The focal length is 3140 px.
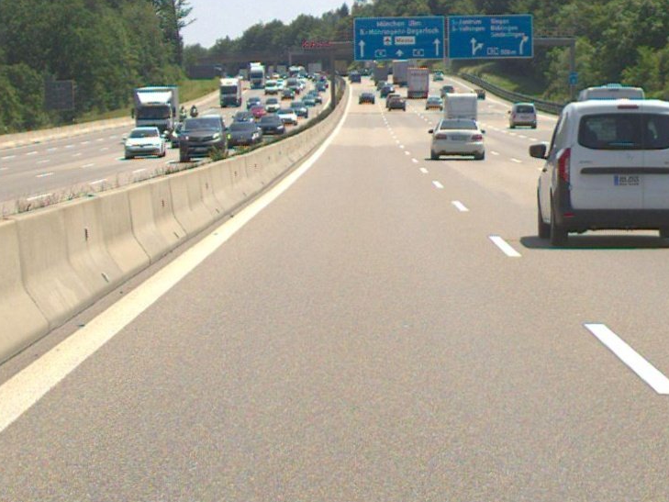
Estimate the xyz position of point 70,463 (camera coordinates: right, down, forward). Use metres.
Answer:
(-1.17, 0.93, 13.94)

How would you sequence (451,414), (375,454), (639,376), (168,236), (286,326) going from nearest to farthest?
(375,454) < (451,414) < (639,376) < (286,326) < (168,236)

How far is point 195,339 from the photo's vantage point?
21.7 m

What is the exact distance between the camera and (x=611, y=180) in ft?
120

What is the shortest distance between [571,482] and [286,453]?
1.64 meters

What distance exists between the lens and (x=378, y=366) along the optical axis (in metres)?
19.3

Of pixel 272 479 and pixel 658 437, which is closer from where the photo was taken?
pixel 272 479

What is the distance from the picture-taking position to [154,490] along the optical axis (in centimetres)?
1299

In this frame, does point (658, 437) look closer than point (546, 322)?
Yes

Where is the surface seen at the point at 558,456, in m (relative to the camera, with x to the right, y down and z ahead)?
(1.02, 0.93, 14.28)

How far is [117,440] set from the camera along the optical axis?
15020 mm

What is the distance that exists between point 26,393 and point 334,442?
2.91m

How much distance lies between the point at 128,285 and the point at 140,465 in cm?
1325

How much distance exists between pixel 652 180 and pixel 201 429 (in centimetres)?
2154

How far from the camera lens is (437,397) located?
17.3 metres

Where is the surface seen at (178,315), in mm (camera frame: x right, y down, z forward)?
(-1204, 489, 24287)

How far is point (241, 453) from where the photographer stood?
14505 mm

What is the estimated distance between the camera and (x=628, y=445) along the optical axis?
14930mm

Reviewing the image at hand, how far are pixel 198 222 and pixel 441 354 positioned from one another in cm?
1825

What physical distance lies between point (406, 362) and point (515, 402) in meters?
2.86

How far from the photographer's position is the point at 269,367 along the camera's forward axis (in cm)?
1922

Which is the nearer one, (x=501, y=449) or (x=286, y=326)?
(x=501, y=449)

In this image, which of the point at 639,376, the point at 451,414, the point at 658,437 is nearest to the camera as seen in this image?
the point at 658,437
